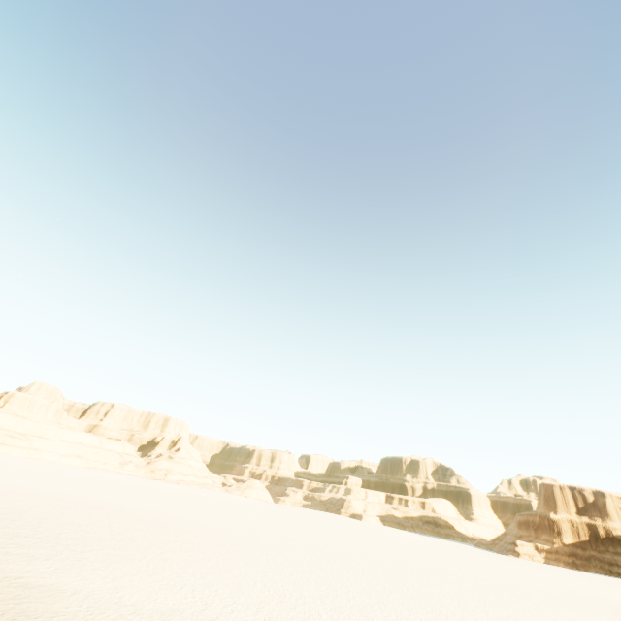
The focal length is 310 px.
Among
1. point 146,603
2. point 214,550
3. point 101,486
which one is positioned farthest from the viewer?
point 101,486

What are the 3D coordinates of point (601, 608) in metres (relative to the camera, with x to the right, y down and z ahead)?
(23.27, 23.89, 24.86)

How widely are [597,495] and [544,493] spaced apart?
29.4 ft

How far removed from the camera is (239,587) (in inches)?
507

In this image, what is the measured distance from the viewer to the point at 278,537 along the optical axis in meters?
29.1

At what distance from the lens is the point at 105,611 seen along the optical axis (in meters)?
8.66

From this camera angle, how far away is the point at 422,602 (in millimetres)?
16266

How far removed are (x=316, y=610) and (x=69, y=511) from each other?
64.1 feet

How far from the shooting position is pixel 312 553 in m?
24.0

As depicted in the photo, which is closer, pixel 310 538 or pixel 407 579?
pixel 407 579

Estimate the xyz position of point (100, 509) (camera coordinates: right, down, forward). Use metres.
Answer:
(-16.67, 15.82, 24.64)

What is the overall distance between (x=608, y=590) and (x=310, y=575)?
159ft

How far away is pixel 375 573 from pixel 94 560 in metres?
17.5

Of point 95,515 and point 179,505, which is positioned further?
point 179,505

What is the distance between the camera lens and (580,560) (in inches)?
2274

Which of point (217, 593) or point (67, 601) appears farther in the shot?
point (217, 593)

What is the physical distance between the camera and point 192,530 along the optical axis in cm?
2375

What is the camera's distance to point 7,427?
237 feet

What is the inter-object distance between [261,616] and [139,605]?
12.8 feet

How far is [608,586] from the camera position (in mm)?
43750

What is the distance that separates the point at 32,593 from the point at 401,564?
28.3 metres

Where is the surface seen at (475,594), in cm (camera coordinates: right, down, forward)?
(1113, 1910, 2089)

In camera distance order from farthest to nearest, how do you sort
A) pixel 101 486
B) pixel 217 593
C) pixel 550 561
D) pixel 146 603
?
pixel 550 561
pixel 101 486
pixel 217 593
pixel 146 603
